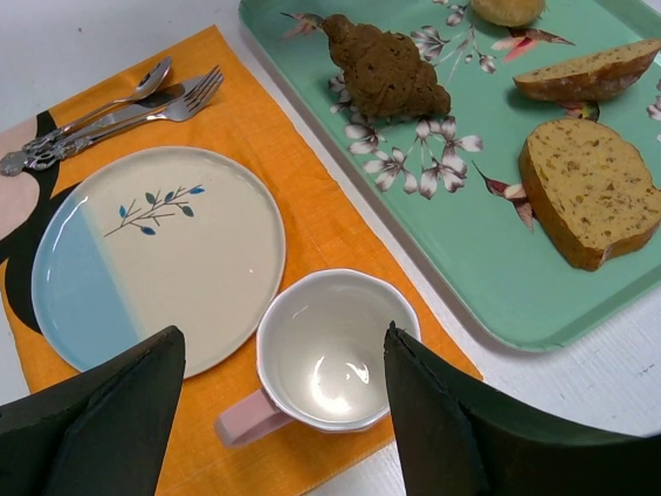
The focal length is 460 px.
In this photo, the way the plate @ (169, 239) must go, left or right, to reach the pink mug is right.
the on-screen vertical direction for getting the bread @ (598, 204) to the pink mug is down
The horizontal direction the plate @ (169, 239) must move in the image to reach the bread is right.
Toward the plate @ (169, 239), the pink mug must move in the image in this vertical direction: up.
